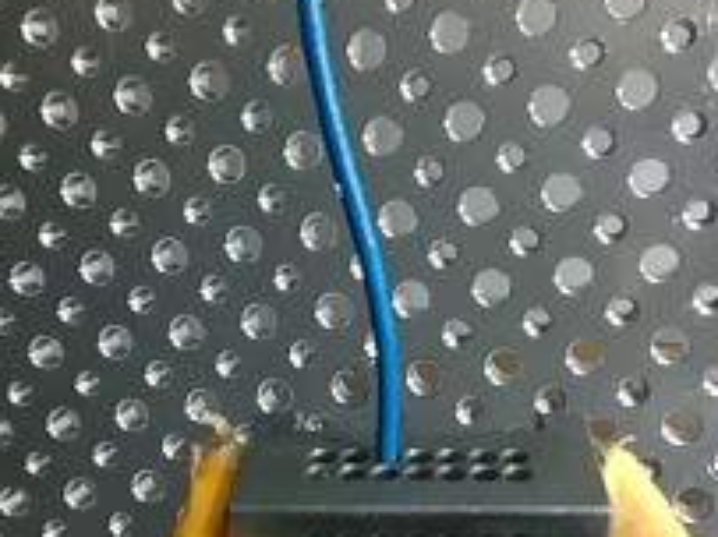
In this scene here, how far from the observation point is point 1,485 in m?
0.296

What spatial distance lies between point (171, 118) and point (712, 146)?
129mm

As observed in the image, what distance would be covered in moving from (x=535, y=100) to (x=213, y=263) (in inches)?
3.52

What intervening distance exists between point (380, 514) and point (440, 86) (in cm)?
15.9

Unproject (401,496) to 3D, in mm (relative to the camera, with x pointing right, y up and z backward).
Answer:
(4, -24, -111)

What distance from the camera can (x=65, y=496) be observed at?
29.2 centimetres

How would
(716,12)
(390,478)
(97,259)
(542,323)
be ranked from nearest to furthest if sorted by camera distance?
(390,478)
(716,12)
(542,323)
(97,259)

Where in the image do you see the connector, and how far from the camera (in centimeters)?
[419, 503], 11.0 centimeters

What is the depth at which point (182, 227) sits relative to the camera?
0.272 meters

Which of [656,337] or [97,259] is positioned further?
[97,259]

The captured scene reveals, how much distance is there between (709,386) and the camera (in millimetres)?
251

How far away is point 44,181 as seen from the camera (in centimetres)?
27.8

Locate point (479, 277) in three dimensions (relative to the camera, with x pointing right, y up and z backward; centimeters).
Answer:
(2.9, -0.2, -25.7)

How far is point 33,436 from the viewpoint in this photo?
29.1cm

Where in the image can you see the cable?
(355,227)

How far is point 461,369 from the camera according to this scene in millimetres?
262

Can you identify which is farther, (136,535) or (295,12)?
(136,535)

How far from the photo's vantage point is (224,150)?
0.267 meters

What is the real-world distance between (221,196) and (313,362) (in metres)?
0.048
